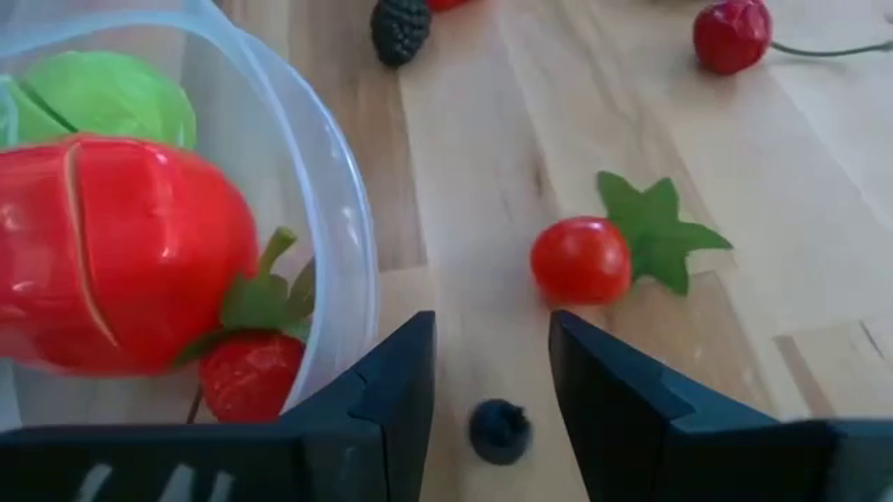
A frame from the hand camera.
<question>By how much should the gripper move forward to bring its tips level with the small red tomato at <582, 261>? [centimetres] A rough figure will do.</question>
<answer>1 cm ahead.</answer>
